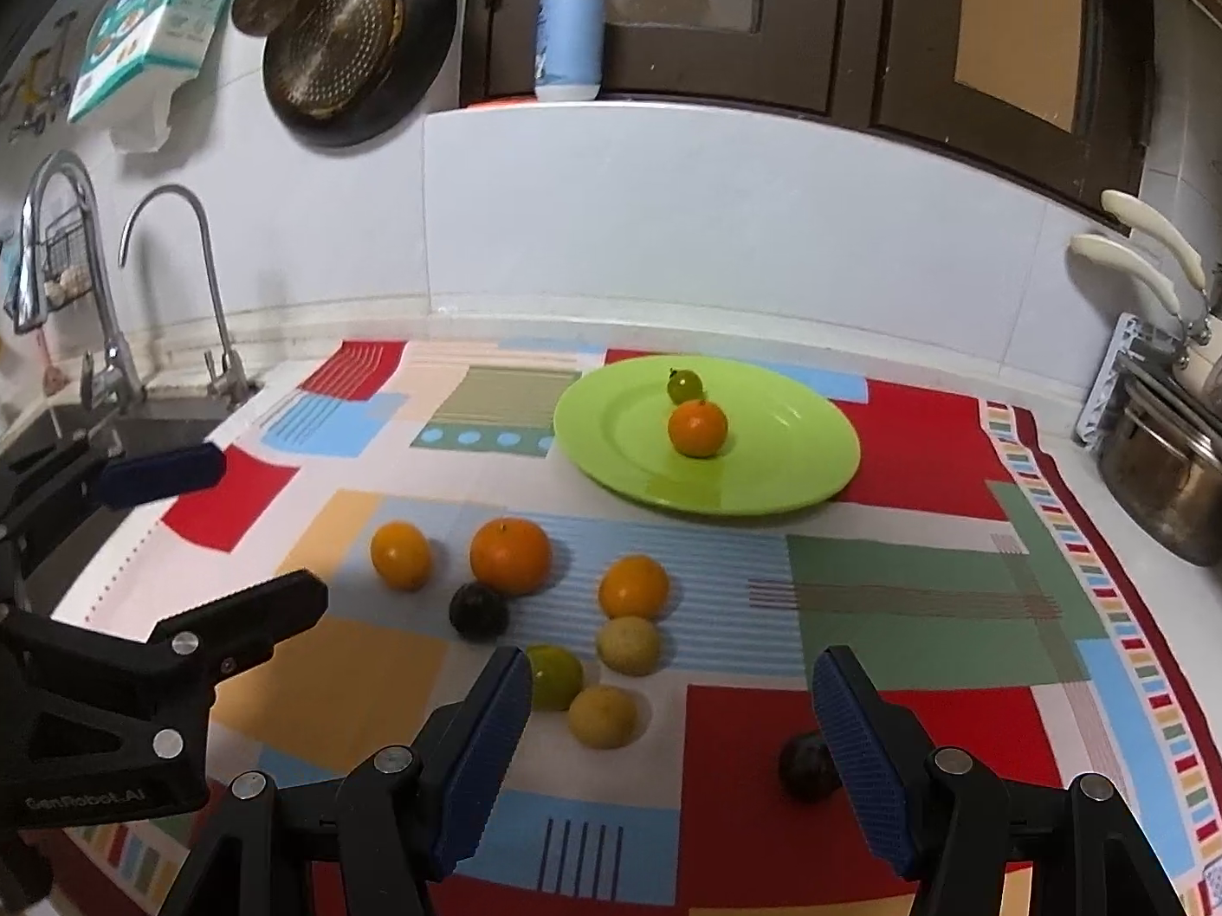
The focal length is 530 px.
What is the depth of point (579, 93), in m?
0.348
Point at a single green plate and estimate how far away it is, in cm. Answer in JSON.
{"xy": [795, 469], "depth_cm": 34.9}
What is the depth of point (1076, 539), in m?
0.333
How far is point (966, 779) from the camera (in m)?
0.066
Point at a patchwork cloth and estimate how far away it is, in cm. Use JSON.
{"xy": [908, 599], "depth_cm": 27.5}
